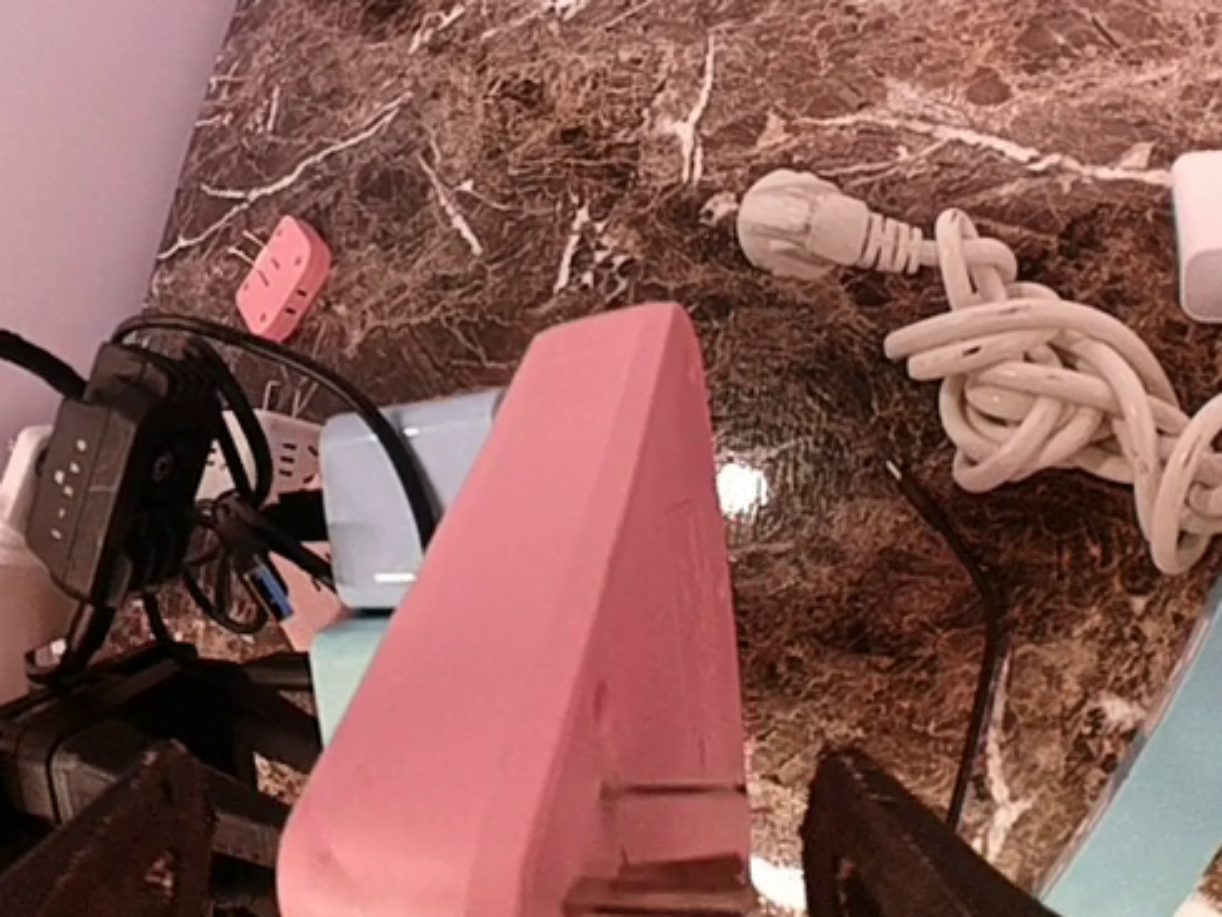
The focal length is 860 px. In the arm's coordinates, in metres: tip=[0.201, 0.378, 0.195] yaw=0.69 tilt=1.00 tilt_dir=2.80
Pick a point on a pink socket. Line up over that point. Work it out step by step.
Pink socket: at (557, 590)
Going straight down, the gripper lands at: (510, 801)
Offset right in the picture ≈ 0.002 m
Offset up in the picture ≈ 0.027 m
Picture right, in the arm's axes = (cos(yaw), sin(yaw)) = (cos(0.69), sin(0.69)) = (0.771, 0.637)
Picture up, in the arm's axes = (-sin(yaw), cos(yaw)) = (-0.637, 0.771)
Move = offset right × picture right + offset up × picture up = 0.002 × (0.771, 0.637) + 0.027 × (-0.637, 0.771) = (-0.016, 0.022) m
New position = tip + move = (0.201, 0.378) + (-0.016, 0.022) = (0.185, 0.400) m
Distance to move = √((-0.016)² + 0.022²) = 0.027 m
Already lined up (within 0.02 m)? 0.027 ≥ 0.02, so no
